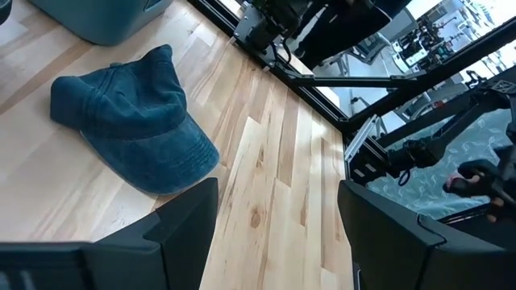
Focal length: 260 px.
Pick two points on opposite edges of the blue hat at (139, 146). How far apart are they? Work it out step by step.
Real span: about 17.9 cm
Endpoints: (104, 68), (160, 193)
Span in pixels = sqrt((160 - 104)^2 + (193 - 68)^2) = 137 px
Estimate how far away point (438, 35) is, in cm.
408.4
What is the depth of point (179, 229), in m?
0.064
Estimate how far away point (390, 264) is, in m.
0.073
